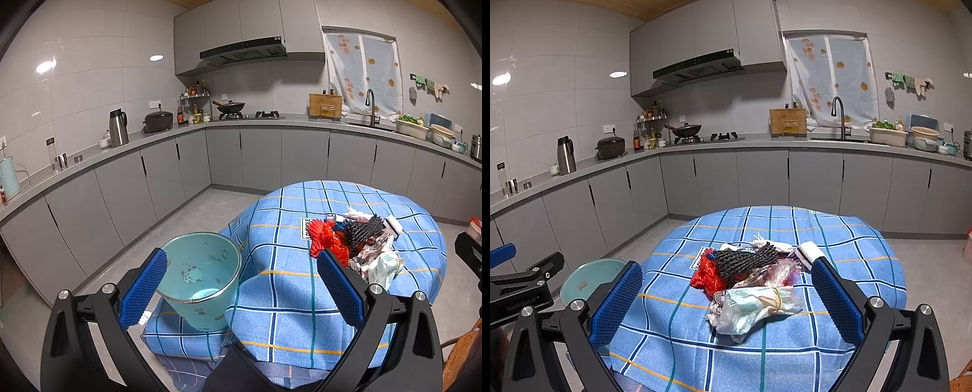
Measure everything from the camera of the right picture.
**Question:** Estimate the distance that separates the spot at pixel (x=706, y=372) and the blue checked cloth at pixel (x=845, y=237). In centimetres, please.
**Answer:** 46.3cm

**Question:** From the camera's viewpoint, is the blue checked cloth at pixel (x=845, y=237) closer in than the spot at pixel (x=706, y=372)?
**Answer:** no

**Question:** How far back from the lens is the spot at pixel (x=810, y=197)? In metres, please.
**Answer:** 1.553m

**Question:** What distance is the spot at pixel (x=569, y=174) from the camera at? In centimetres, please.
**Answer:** 105.8cm

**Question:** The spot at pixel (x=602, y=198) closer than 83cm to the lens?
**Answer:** no

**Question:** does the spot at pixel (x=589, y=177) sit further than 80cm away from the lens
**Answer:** yes

